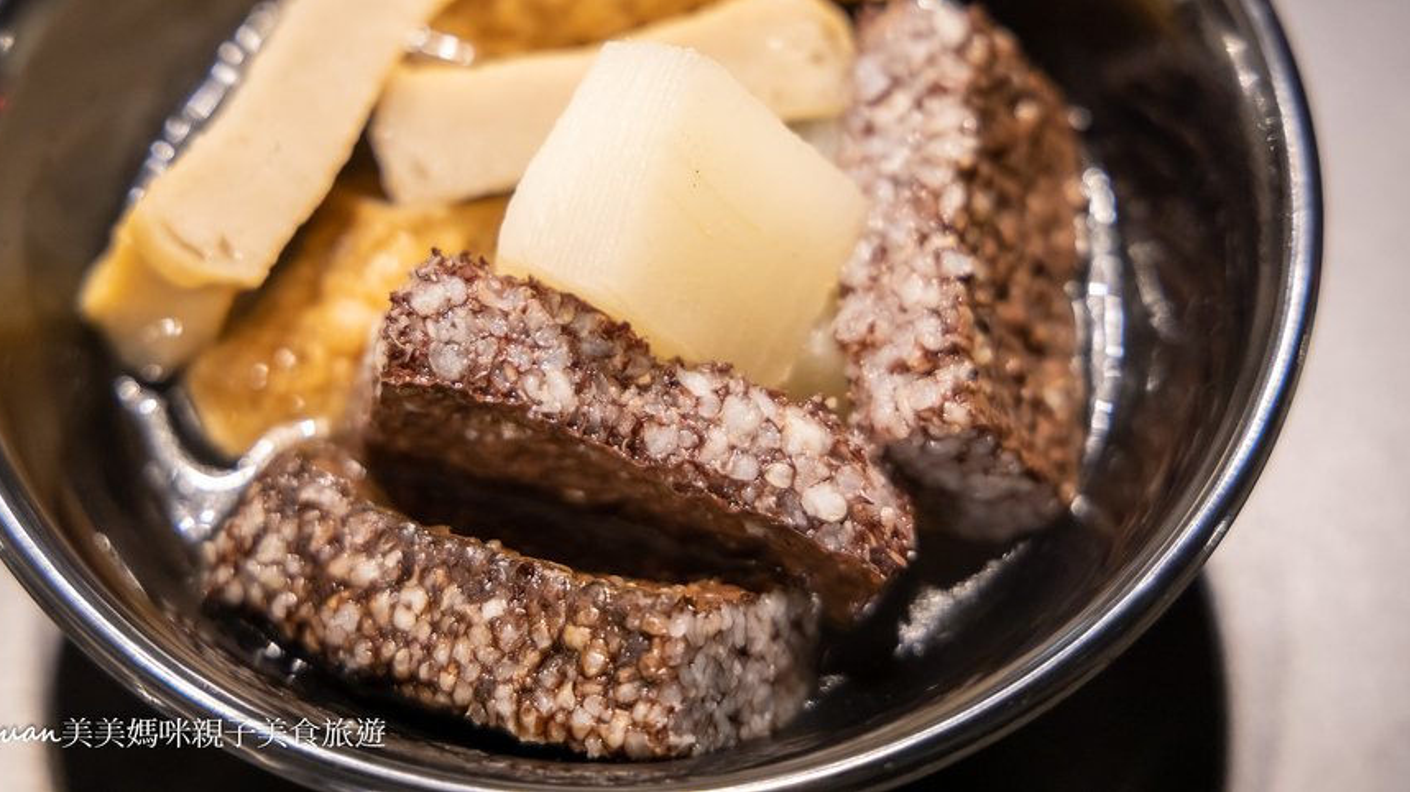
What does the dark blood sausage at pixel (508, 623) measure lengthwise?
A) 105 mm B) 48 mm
B) 48 mm
